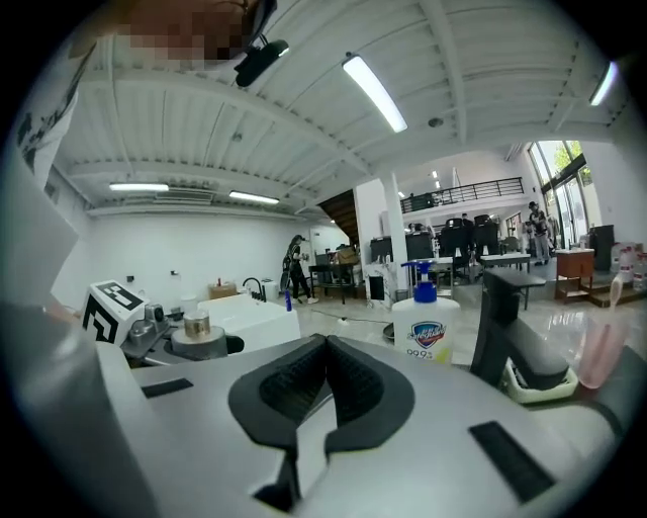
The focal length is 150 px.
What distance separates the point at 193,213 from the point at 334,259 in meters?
4.357

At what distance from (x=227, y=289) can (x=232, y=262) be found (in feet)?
4.003

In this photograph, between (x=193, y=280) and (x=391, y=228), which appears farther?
(x=193, y=280)

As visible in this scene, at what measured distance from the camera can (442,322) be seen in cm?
17.0

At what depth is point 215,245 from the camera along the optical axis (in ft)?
13.300

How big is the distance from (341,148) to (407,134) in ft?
4.132

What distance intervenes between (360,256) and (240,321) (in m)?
3.528

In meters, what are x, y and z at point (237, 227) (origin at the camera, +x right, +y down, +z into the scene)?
(-2.867, -1.032, 4.498)

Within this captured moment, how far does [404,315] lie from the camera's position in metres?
0.197

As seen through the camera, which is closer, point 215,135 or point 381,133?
point 215,135

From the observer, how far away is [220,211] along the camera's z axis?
3.851 meters

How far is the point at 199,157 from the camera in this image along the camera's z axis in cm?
204.0

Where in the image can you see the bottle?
[198, 330]

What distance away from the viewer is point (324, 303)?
3.711m

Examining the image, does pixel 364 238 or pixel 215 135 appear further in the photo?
pixel 364 238

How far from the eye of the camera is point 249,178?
3026 millimetres

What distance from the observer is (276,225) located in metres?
5.442

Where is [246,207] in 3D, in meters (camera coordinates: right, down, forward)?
(-2.588, -1.662, 4.519)
